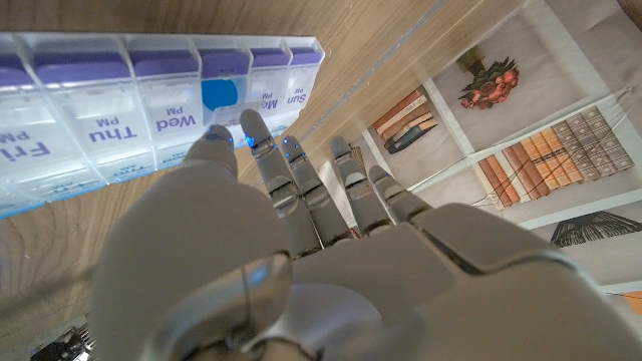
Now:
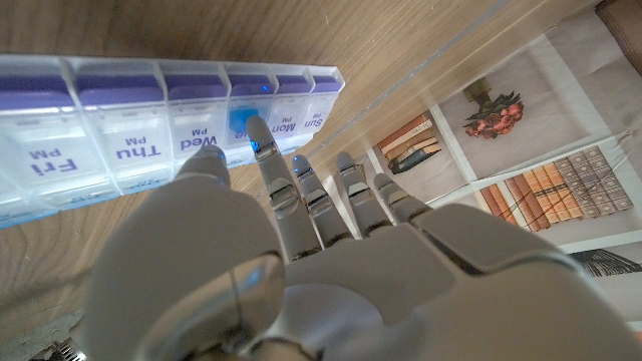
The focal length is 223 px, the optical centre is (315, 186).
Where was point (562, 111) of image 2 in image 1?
[558, 73]
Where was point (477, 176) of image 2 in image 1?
[475, 149]
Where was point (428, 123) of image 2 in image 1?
[423, 99]
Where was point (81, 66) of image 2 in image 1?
[38, 43]
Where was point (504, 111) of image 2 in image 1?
[498, 79]
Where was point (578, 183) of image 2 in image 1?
[577, 146]
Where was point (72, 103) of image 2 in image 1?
[31, 81]
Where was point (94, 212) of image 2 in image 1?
[86, 205]
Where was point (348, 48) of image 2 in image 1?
[325, 16]
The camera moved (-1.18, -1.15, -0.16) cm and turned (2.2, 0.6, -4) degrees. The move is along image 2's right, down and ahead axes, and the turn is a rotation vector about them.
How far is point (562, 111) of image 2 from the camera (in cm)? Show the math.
Match in image 1: (558, 73)
Lens distortion: small, but non-square pixels can throw off triangulation
Depth ≈ 38.9 cm
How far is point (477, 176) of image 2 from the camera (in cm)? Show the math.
Match in image 1: (475, 149)
Lens distortion: small
Without the rotation = (475, 149) rotated by (-2.2, -0.6, 4) degrees = (473, 169)
Shift in y = 169 − 176 = -7 px, too small to triangulate
Depth ≈ 47.2 cm
